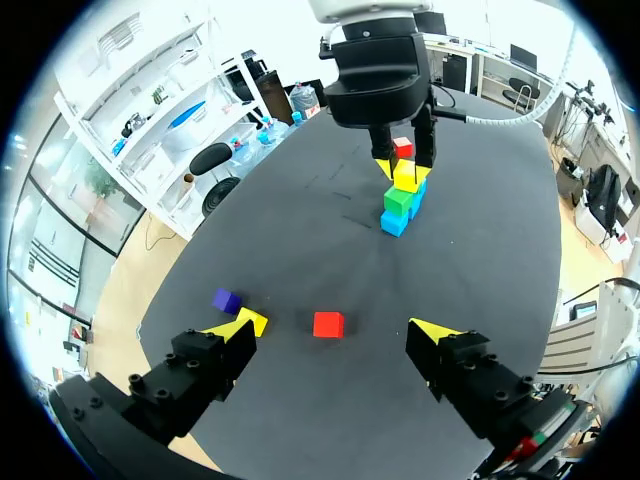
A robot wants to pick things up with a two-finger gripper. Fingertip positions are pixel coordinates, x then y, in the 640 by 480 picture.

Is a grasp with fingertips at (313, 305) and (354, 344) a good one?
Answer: Yes

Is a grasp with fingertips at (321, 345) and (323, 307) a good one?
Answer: Yes

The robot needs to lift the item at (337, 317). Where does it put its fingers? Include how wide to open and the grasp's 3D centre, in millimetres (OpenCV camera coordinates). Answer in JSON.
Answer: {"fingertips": [[311, 326], [352, 326]], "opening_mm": 52, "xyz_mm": [2, 104, 251]}

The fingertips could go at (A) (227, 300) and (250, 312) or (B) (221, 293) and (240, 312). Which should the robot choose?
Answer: B

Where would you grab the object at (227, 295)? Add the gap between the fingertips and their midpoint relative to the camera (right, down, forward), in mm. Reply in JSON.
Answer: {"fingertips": [[222, 319], [240, 286]], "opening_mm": 63, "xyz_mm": [-156, 93, 299]}

